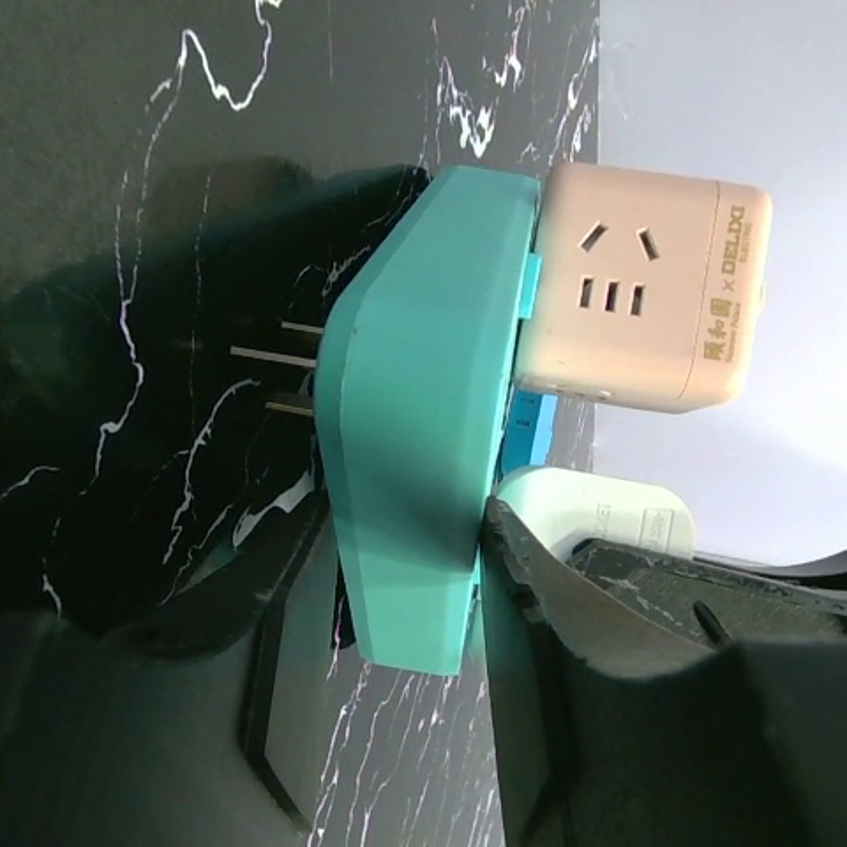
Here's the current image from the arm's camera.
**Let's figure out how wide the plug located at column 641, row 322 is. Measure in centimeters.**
5.5 centimeters

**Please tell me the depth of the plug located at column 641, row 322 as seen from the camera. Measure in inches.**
6.7 inches

